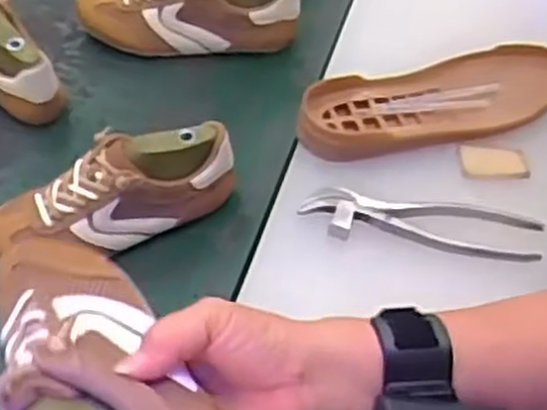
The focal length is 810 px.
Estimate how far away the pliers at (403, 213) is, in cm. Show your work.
Opposite edges: (306, 199), (542, 231)
Actual span parallel to the image plane ≈ 20.1 cm
Span in the image = √((542 - 306)² + (231 - 199)²) = 238 px
Distance from the camera = focal length × actual span / span in the image = 810 × 20.1 / 238 = 68.4 cm
